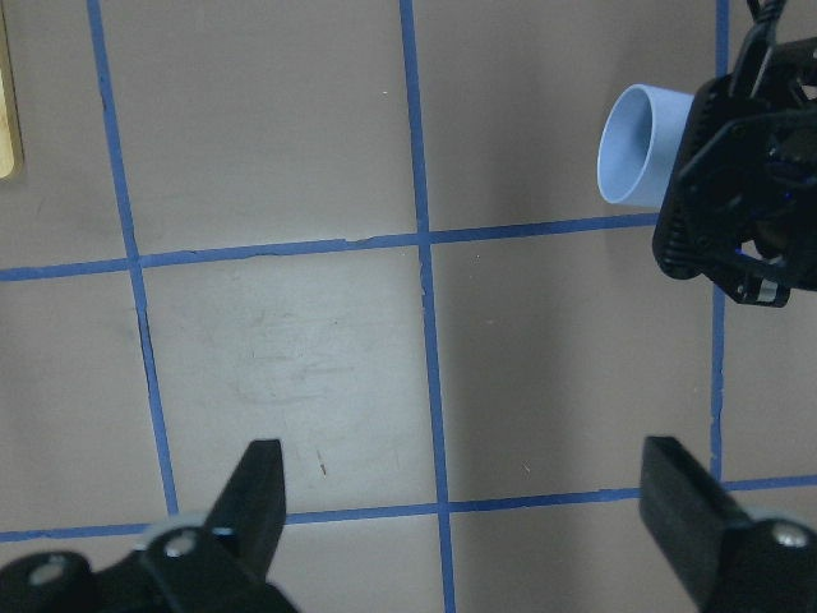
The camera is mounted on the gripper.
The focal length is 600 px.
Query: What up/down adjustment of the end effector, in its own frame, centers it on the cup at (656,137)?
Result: up: 96 millimeters
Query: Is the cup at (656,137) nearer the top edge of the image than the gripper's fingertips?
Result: yes
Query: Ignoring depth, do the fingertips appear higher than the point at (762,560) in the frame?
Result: yes
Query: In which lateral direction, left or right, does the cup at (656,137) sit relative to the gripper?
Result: right
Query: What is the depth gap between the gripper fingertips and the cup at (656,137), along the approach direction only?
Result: 236 millimeters
